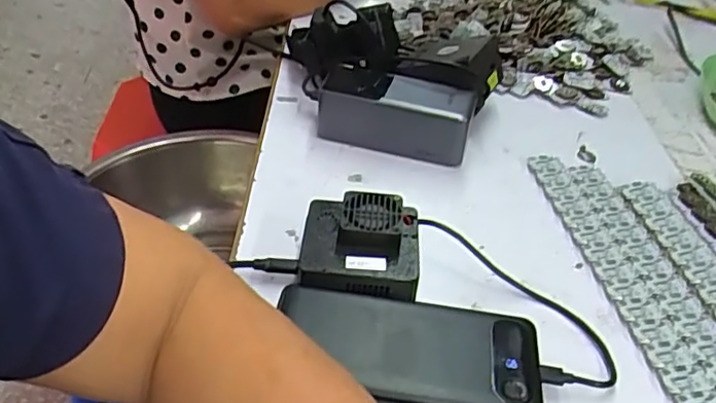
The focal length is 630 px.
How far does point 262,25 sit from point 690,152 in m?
0.49

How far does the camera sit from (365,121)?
537 mm

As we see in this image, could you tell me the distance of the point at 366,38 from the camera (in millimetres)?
594

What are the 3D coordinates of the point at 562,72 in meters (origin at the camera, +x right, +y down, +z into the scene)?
(0.222, -0.140, 0.679)

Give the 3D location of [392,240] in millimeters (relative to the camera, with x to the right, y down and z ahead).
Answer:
(22, 25, 404)

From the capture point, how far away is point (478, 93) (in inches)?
22.22

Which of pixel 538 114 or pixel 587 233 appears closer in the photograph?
pixel 587 233

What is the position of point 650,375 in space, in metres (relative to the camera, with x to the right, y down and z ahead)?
(0.181, 0.108, 0.387)

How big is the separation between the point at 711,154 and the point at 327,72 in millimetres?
377

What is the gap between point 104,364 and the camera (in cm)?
24.9

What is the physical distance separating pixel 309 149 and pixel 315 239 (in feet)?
0.51

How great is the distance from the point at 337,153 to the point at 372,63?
9.7cm

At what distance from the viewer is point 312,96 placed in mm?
590

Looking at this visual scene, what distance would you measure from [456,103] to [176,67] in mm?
485

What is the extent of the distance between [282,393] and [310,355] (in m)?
0.02

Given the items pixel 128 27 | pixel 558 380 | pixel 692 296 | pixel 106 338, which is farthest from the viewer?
pixel 128 27

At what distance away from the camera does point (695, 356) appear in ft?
1.30

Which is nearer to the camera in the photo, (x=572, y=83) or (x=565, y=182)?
(x=565, y=182)

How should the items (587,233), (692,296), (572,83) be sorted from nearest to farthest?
(692,296)
(587,233)
(572,83)

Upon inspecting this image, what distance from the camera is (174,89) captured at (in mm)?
894

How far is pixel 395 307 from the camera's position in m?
0.39

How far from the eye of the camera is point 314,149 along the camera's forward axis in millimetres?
557

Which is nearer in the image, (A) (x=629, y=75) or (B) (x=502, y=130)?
(B) (x=502, y=130)
